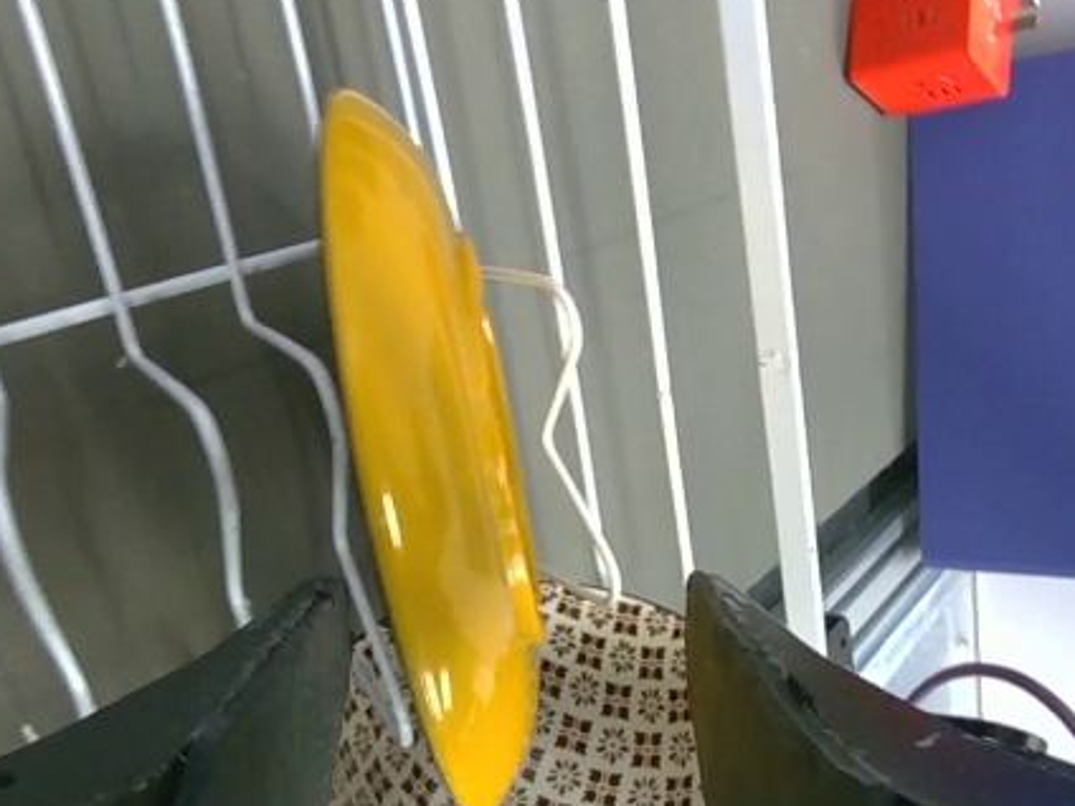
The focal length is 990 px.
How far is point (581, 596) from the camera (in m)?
0.286
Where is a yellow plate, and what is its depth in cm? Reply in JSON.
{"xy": [419, 356], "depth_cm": 15.3}
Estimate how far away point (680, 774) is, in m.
0.267
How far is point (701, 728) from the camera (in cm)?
13.7
